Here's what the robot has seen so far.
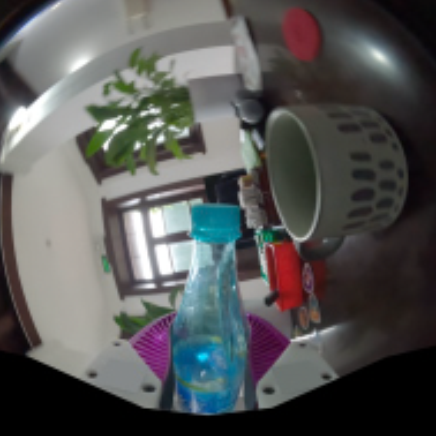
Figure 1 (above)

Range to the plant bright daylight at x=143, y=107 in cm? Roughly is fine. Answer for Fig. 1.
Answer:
The depth is 56 cm.
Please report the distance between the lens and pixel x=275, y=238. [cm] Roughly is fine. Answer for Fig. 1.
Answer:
The camera is 48 cm from pixel x=275, y=238.
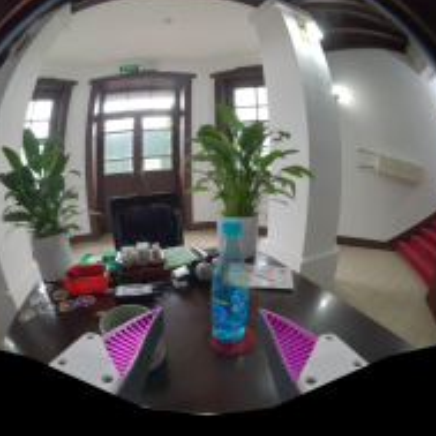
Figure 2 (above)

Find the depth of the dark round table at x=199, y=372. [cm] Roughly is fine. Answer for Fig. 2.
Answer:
Around 26 cm.
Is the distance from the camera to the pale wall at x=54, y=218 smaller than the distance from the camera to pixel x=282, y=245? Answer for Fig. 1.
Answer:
no
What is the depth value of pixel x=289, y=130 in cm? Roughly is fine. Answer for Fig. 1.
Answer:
14 cm, roughly.
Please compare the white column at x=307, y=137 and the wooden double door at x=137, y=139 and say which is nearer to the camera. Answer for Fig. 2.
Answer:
The white column is in front.
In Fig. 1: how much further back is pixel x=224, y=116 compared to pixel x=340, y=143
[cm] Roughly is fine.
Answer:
Roughly 49 cm farther from the camera.
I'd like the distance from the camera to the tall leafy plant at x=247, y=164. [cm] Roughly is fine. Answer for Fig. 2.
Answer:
Its depth is about 72 cm.
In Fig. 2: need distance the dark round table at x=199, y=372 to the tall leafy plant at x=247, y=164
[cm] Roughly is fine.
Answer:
~66 cm
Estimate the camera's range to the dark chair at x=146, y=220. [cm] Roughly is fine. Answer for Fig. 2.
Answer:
108 cm or so.
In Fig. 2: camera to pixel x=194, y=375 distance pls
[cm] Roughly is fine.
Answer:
I'd say 26 cm.
